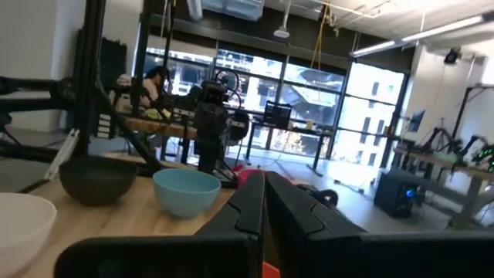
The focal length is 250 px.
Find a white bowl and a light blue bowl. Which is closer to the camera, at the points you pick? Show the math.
White bowl: pixel (28, 212), depth ≈ 35.4 cm
Light blue bowl: pixel (184, 184), depth ≈ 60.9 cm
Comparison: 35.4 < 60.9
Closer to the camera: white bowl
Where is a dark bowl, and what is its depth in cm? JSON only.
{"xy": [89, 188], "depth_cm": 47.6}
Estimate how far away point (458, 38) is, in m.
3.719
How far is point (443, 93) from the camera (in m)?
3.982
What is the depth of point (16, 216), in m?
0.351
